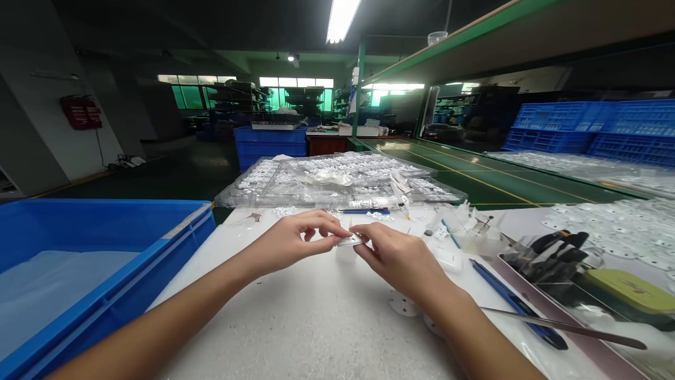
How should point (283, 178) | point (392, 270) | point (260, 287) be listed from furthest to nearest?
point (283, 178)
point (260, 287)
point (392, 270)

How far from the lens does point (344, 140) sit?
82.45 inches

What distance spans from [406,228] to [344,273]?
193 millimetres

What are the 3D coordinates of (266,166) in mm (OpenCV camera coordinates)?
(-290, -127, 777)

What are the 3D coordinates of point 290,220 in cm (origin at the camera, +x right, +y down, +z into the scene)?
(-5.6, 4.7, 23.7)

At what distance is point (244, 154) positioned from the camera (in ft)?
6.225

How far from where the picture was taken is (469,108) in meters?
6.077

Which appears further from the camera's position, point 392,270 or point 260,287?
point 260,287

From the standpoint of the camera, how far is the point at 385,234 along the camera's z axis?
0.245m

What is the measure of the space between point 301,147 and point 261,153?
16.08 inches

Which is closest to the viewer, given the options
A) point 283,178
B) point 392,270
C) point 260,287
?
point 392,270

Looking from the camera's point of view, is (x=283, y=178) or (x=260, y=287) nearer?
(x=260, y=287)

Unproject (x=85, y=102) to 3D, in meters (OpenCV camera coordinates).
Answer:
(-2.509, -1.142, 1.640)

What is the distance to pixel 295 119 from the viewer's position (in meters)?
1.663

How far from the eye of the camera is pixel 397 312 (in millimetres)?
284

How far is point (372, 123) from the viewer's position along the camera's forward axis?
78.32 inches

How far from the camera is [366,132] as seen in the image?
192.2 centimetres

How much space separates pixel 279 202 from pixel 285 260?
13.65 inches

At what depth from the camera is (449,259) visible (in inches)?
14.06

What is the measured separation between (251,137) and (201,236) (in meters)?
1.635

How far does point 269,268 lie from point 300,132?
1811 millimetres

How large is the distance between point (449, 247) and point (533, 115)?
180.7 centimetres
